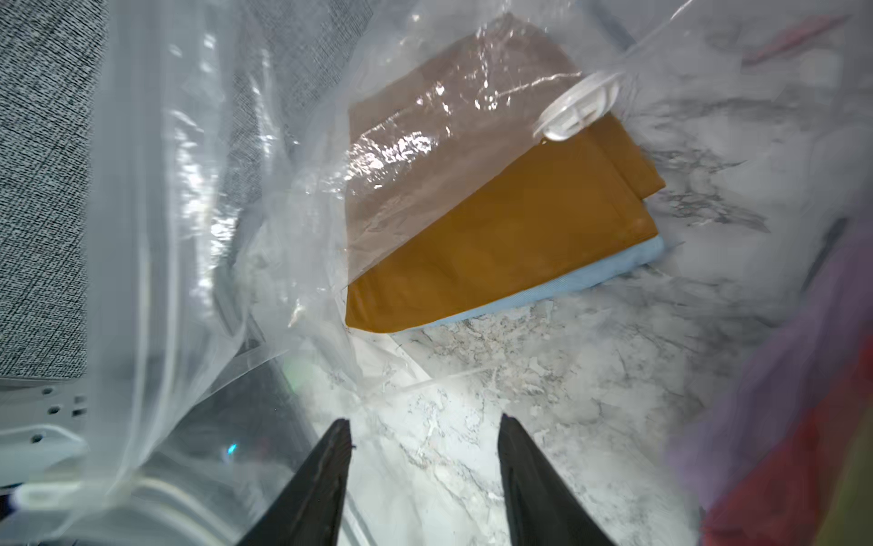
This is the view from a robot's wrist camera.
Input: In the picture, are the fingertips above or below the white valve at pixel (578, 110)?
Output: Below.
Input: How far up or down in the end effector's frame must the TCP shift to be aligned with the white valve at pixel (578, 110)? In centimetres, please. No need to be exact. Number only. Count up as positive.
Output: 8
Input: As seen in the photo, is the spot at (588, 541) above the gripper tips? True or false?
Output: False.
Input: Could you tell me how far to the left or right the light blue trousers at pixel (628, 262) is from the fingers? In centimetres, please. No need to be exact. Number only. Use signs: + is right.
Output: 16
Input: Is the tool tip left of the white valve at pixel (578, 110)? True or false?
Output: True.
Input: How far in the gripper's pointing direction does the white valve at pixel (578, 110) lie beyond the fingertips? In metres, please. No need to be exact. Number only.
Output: 0.12
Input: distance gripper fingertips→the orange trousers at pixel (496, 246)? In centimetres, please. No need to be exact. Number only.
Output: 20
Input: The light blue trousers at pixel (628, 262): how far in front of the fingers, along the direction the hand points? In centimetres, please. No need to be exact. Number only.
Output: 15
